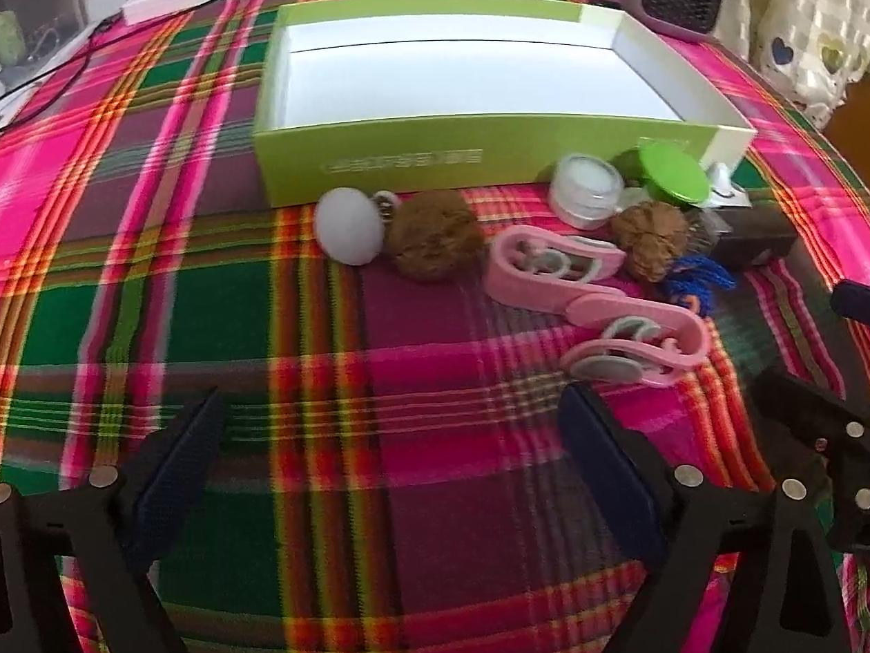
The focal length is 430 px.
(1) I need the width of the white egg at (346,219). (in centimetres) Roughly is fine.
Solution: 2 centimeters.
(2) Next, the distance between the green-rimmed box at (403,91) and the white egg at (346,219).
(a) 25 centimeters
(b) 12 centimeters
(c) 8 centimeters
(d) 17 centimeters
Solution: b
